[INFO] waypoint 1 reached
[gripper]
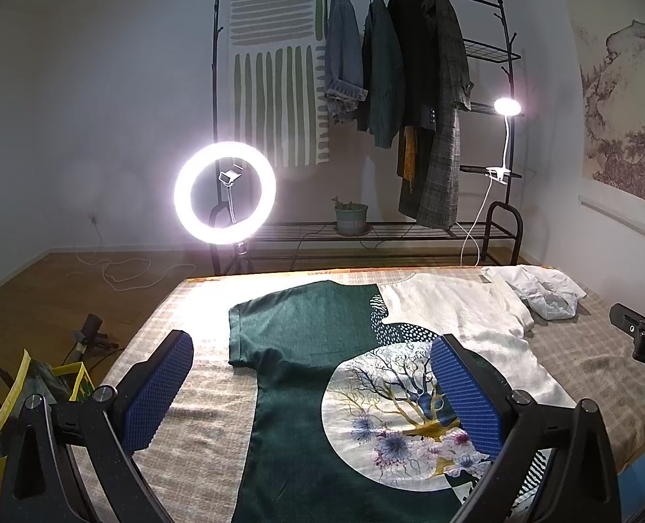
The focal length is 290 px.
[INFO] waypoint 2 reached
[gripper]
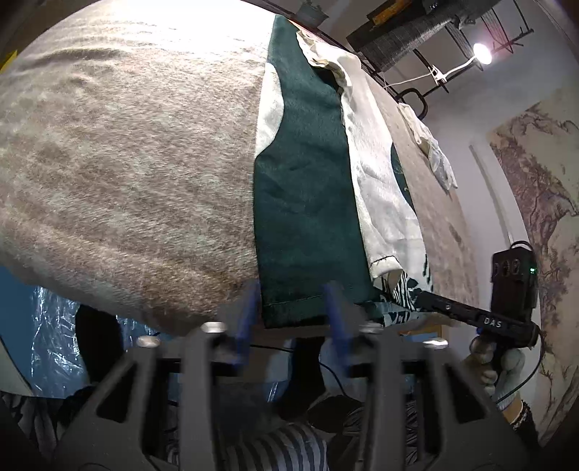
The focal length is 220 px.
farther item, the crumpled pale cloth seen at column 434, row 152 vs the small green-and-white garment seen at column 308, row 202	the crumpled pale cloth
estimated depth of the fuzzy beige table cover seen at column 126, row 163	10.3 cm
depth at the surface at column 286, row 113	19.4 cm
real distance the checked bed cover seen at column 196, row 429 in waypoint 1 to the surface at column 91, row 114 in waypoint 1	214.8 cm
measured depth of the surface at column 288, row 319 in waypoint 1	53.9 cm
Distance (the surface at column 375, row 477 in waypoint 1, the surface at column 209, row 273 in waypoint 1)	134.2 cm
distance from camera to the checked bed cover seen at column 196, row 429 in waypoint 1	30.7 cm
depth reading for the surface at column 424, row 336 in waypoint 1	47.5 cm
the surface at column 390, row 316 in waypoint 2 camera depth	17.7 cm
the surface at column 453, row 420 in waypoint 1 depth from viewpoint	30.2 cm
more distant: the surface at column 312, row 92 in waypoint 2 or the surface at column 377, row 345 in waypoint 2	the surface at column 312, row 92 in waypoint 2
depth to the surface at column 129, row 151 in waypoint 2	10.6 cm
